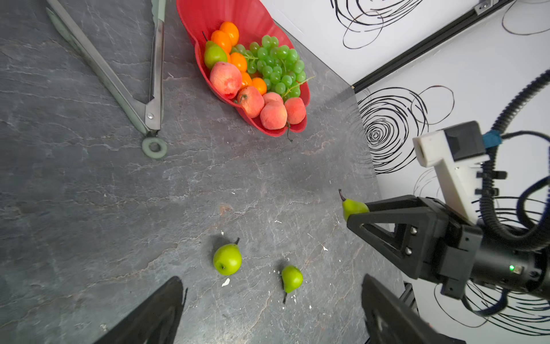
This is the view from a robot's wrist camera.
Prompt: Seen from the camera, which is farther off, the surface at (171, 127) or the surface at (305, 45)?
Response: The surface at (305, 45).

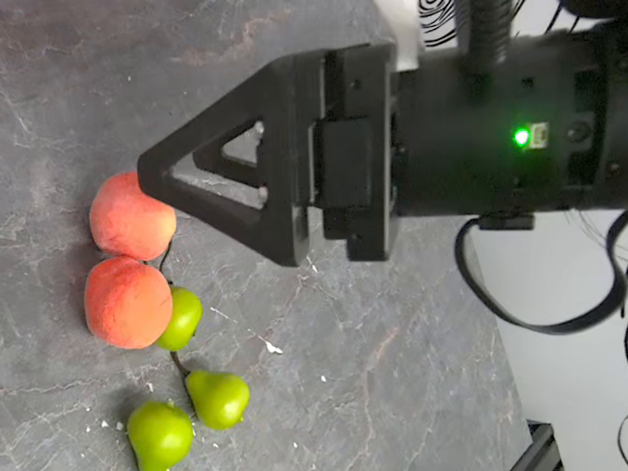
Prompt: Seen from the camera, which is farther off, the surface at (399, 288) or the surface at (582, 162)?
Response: The surface at (399, 288).

